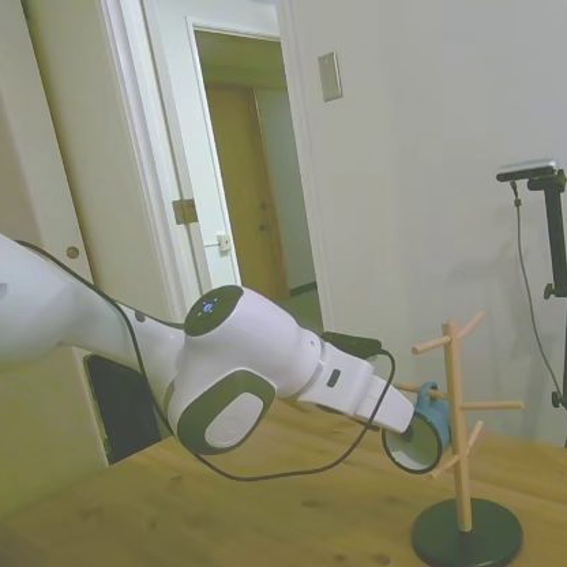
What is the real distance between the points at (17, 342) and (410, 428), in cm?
48.0
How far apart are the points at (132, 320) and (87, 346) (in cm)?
5.2
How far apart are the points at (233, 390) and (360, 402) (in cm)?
14.3
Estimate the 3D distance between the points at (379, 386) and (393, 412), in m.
0.04
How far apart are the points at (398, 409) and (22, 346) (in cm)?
37.7
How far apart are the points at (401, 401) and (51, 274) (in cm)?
37.6
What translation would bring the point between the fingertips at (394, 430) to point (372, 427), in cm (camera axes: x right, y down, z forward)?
-3.1, -0.2, 1.1
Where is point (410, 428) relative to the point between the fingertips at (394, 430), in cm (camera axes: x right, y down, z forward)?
2.0, -0.9, -3.6
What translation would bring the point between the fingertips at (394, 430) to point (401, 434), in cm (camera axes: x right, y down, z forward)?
0.5, -0.5, -5.4
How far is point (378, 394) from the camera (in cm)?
60.2
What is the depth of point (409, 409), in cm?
63.0
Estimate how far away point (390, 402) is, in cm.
61.0
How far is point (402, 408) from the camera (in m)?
0.62
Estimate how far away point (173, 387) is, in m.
0.56
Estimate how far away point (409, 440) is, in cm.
73.7
